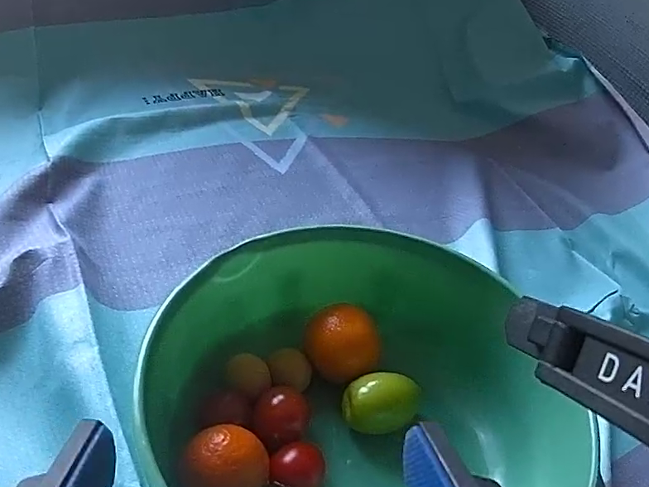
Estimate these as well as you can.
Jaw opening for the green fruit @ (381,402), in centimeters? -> roughly 4.1 cm
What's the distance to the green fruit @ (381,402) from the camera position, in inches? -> roughly 9.6 in
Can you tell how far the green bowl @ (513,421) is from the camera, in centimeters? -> roughly 23.9 cm
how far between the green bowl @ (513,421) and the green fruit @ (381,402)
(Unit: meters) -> roughly 0.074 m
